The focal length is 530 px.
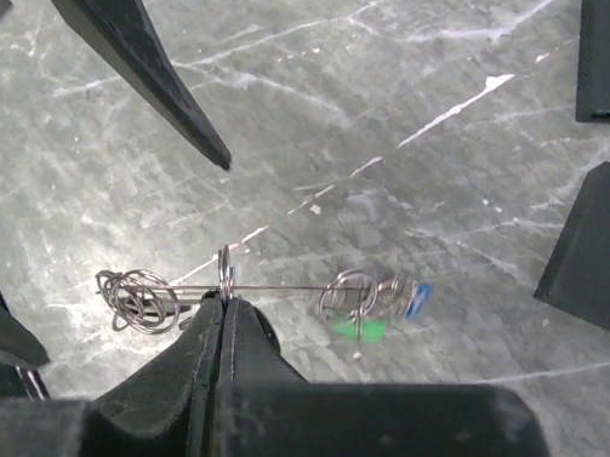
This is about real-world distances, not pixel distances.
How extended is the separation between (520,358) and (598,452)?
0.08 m

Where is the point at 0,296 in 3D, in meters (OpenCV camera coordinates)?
(-0.251, 0.056, 0.407)

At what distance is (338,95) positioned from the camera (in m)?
0.42

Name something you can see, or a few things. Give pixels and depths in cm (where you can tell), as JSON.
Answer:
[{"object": "keyring", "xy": [226, 273]}, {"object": "blue-headed key", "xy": [415, 302], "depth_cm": 38.8}, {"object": "green-headed key", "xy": [349, 329], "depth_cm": 38.7}]

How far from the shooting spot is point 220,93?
0.42 metres

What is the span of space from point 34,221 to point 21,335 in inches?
11.42

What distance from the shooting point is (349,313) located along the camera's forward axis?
389 millimetres

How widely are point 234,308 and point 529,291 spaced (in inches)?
12.21

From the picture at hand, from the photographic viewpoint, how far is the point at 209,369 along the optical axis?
3.53 inches

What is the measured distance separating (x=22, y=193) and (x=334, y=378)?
29.5 centimetres

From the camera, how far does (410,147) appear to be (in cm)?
40.7

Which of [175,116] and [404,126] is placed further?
[404,126]

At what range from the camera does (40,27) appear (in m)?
0.45

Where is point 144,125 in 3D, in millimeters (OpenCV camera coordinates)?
(-132, -85, 423)

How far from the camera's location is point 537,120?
404 millimetres

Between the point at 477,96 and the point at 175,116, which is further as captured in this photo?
the point at 477,96

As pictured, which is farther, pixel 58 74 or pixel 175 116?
pixel 58 74

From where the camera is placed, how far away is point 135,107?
0.43 meters
